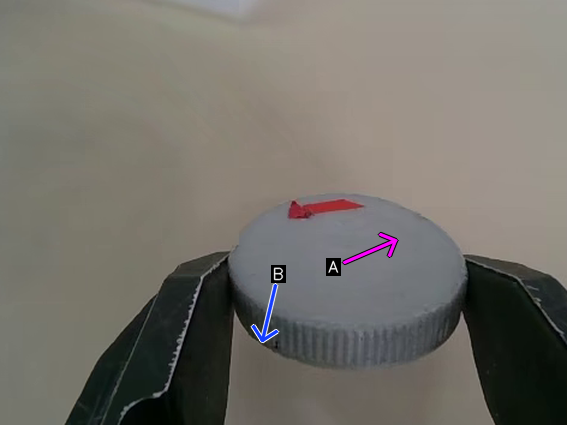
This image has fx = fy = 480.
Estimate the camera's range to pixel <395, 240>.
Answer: 96 mm.
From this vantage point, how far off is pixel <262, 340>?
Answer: 80 mm.
